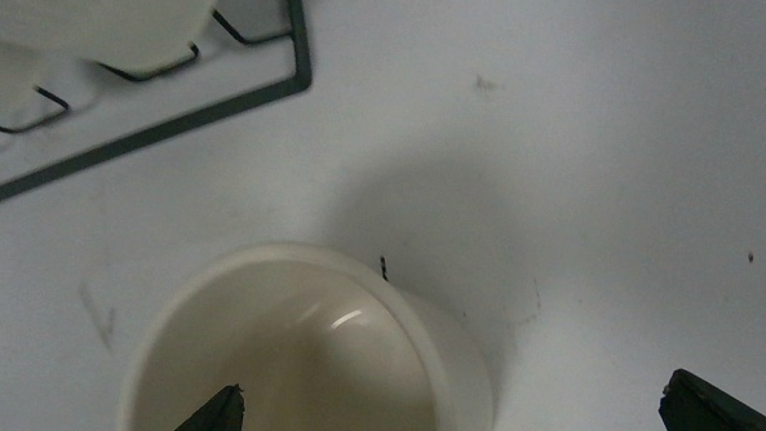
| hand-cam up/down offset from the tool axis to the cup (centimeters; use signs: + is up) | -9.1 |
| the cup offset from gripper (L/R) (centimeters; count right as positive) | -4.6 |
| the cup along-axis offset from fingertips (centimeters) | 8.5 |
